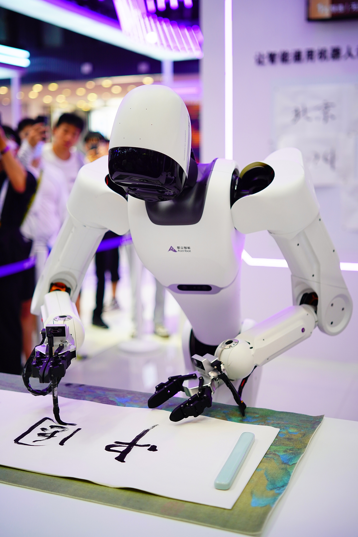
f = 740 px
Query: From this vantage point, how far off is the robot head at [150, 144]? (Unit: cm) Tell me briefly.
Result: Looks like 150 cm.
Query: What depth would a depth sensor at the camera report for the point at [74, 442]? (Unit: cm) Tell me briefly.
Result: About 144 cm from the camera.
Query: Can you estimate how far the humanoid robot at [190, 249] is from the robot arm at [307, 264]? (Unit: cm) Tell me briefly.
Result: Approximately 30 cm.
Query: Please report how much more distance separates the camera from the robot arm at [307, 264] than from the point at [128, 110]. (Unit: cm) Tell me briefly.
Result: Looks like 25 cm.
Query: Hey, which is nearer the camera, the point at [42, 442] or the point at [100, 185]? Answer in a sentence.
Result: The point at [42, 442] is the nearer one.
